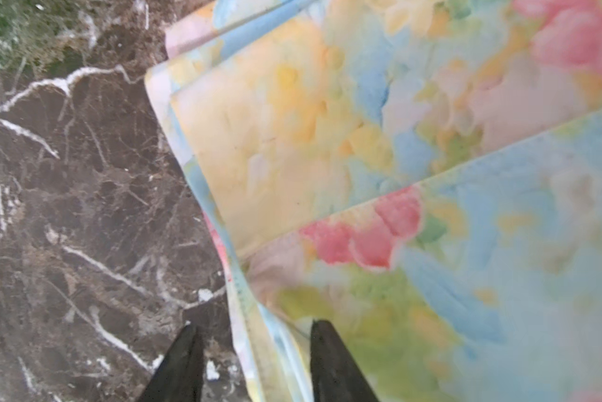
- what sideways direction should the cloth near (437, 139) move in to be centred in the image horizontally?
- Left.
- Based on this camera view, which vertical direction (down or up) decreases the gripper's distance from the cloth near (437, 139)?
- Up.
